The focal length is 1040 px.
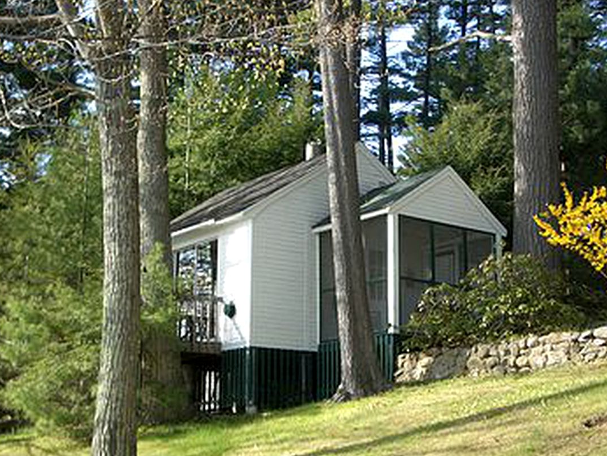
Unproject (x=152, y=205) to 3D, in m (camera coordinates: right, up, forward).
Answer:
(-2.56, 0.38, 17.67)

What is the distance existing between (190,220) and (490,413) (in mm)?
9947

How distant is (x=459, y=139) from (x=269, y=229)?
861 cm

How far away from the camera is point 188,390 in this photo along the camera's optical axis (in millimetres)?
17061

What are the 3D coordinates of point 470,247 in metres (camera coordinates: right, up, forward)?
(3.27, -0.39, 20.27)

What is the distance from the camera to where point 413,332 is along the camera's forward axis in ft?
56.1

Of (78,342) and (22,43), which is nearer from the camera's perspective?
(22,43)

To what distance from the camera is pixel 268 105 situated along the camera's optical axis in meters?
28.7

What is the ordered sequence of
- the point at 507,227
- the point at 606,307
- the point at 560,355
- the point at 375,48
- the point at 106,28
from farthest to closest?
the point at 375,48 → the point at 507,227 → the point at 606,307 → the point at 560,355 → the point at 106,28

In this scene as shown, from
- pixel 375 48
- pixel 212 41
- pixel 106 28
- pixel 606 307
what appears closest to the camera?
pixel 212 41

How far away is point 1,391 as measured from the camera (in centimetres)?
1545

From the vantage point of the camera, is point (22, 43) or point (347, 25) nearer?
point (22, 43)

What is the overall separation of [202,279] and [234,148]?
26.3 ft

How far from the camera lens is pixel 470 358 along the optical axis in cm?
1581

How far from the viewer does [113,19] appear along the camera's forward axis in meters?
10.3

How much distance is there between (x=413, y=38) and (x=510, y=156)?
40.0 ft

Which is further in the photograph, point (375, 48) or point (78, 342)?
point (375, 48)

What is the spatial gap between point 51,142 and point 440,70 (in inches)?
527

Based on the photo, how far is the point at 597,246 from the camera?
1484 cm

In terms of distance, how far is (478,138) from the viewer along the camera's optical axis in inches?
1002

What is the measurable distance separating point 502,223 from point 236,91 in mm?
7283

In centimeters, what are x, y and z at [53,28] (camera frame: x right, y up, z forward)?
(-217, 173, 904)

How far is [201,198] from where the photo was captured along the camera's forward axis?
27.2 m
